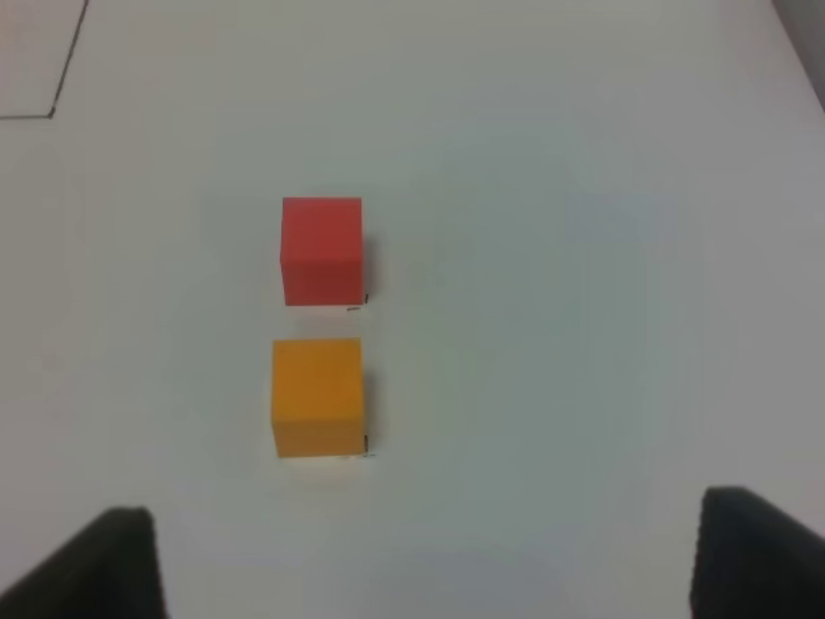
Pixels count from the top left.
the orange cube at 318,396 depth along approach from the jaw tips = 226 mm
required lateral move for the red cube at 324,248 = left
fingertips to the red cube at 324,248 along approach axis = 297 mm
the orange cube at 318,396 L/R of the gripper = left
